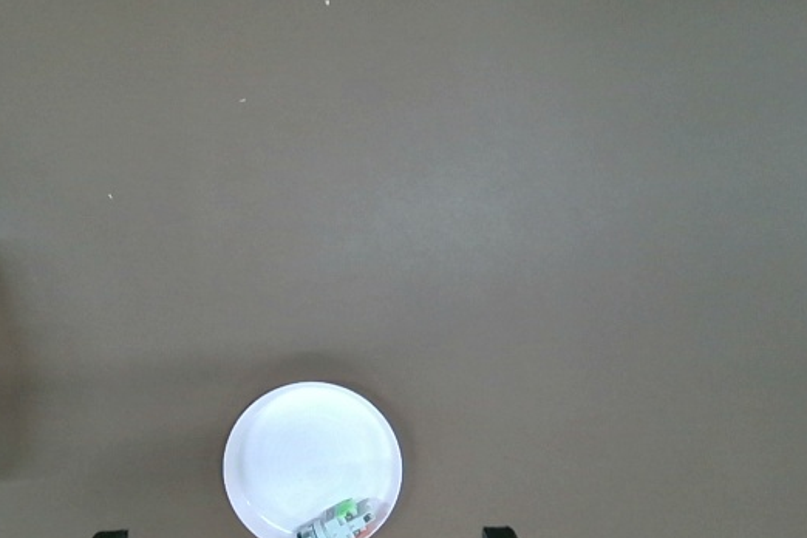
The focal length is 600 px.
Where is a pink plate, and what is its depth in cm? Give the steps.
Location: (311, 459)
Edges: (223, 469), (402, 469)
Size in the image = 402 - 223 = 179 px
True size: about 18.6 cm
Distance from the camera = focal length * true size / size in the image = 600 * 18.6 / 179 = 62.3 cm
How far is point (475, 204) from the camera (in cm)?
60.8
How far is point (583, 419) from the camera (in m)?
0.624
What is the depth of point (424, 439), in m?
0.629
